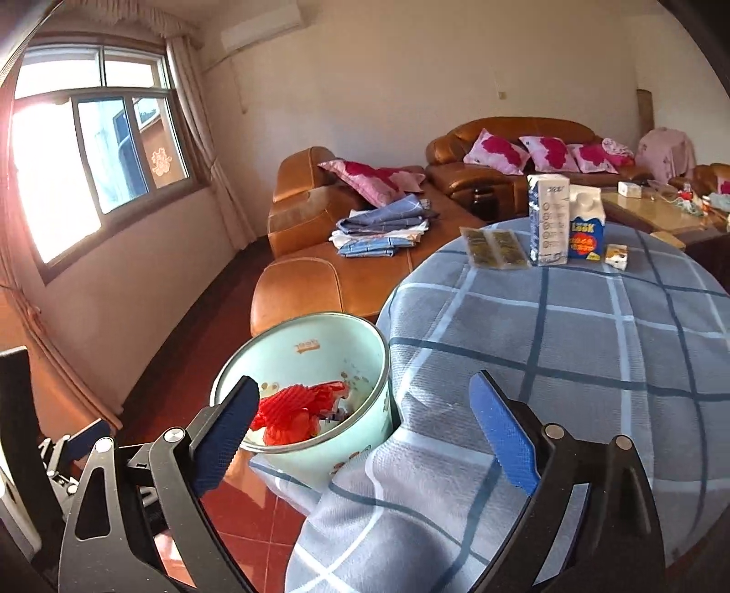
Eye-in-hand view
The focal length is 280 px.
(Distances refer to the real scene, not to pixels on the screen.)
The estimated distance from point <563, 280> to point <341, 466> is 37 cm.
The distance between the lens and point <315, 108> is 218 cm.
Point <375, 406> has a depth from the camera of 25 cm.
Out of point <341, 466> and point <454, 68>, closest to the camera is point <341, 466>.
In the real scene, point <454, 68> and point <345, 77> are separated by 106 cm, point to point.
The distance of point <375, 406> from point <315, 108> is about 273 cm.
In this image, the depth of point <512, 487> is roughly 14 cm.
Judging by eye, point <345, 77> is 201 cm from the camera.
